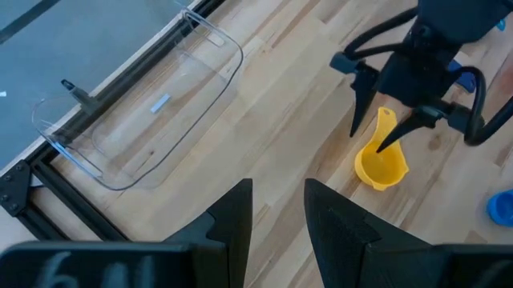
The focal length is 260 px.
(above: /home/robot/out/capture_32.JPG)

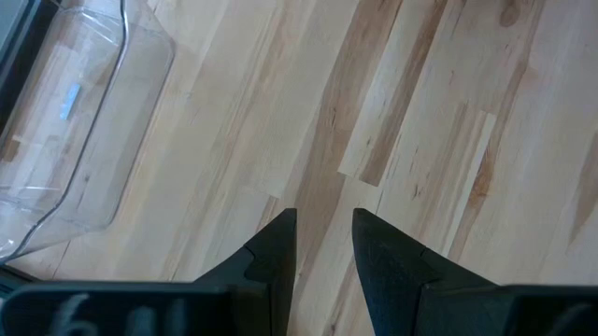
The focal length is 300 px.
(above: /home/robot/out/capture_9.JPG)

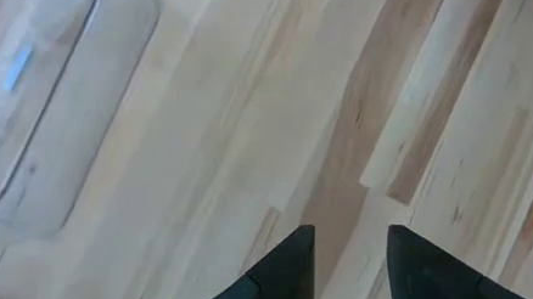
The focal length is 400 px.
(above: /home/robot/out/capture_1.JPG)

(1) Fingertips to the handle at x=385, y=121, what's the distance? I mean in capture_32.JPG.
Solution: Approximately 38.1 cm
